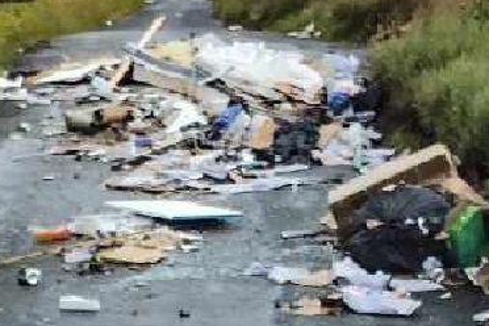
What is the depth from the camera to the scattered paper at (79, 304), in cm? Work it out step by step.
Edge pixels: (58, 303), (101, 304)
Physical span across the view ≈ 24.6 cm
Span in the image = √((101 − 58)² + (304 − 303)²) = 43 px
Focal length ≈ 1110 px
Depth = focal length × physical span / span in the image = 1110 × 24.6 / 43 = 635.0 cm
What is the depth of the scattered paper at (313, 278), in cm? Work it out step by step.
Edge pixels: (294, 280), (333, 279)
Physical span across the view ≈ 25.0 cm
Span in the image = √((333 − 294)² + (280 − 279)²) = 39 px
Depth = focal length × physical span / span in the image = 1110 × 25.0 / 39 = 711.5 cm
